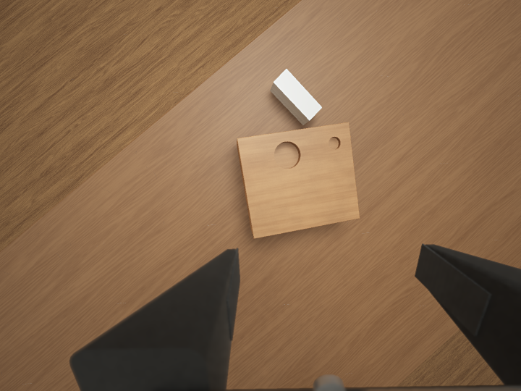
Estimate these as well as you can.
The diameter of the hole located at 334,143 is 0.015 meters.
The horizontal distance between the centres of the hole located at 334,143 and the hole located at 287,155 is 0.058 meters.
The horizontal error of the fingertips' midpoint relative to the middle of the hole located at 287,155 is 0.063 meters.
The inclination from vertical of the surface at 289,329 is 90°.
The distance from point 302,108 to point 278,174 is 0.088 meters.
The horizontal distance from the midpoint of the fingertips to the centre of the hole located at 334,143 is 0.108 meters.
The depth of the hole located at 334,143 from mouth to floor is 0.005 meters.
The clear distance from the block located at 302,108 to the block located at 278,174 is 0.011 meters.
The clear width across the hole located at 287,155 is 0.031 meters.
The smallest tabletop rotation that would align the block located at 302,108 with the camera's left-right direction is 44°.
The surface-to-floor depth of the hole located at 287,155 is 0.008 meters.
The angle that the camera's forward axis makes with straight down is 9°.
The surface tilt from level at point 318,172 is 0°.
